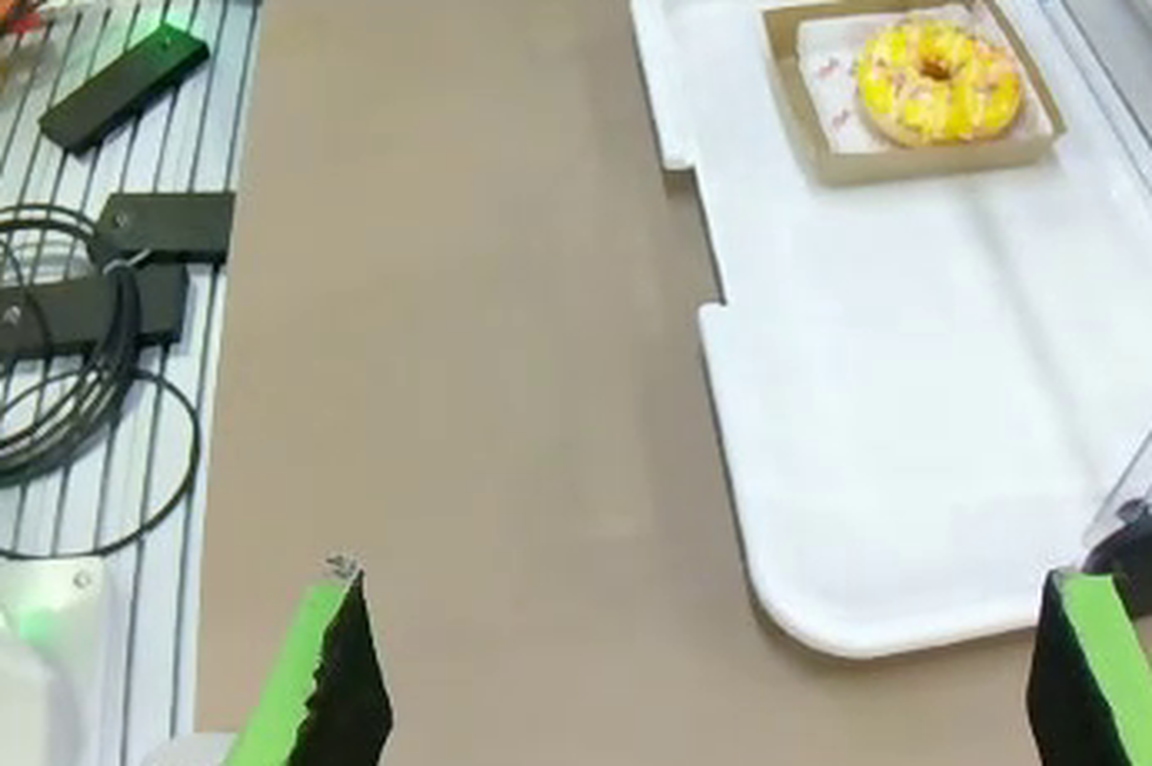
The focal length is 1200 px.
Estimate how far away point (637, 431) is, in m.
0.548
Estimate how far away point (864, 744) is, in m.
0.446
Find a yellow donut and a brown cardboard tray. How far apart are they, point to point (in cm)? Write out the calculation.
Yellow donut: at (933, 78), depth ≈ 66.4 cm
Brown cardboard tray: at (837, 168), depth ≈ 63.3 cm
Gap in the image plane ≈ 8.2 cm
Depth gap = 66.4 - 63.3 = 3.1 cm
Distance = sqrt(gap in the image plane^2 + depth gap^2) = sqrt(8.2^2 + 3.1^2) = 8.8 cm
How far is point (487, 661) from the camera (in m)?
0.476
